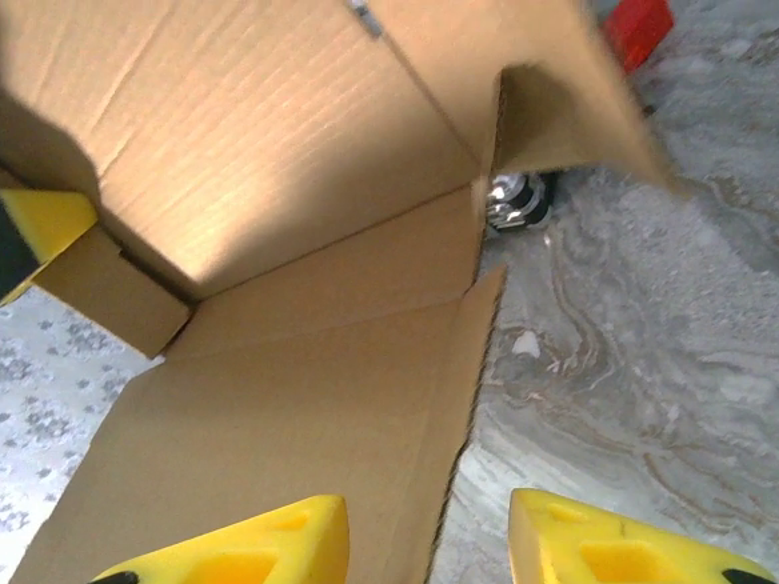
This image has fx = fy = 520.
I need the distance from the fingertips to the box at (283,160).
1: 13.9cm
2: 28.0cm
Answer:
1
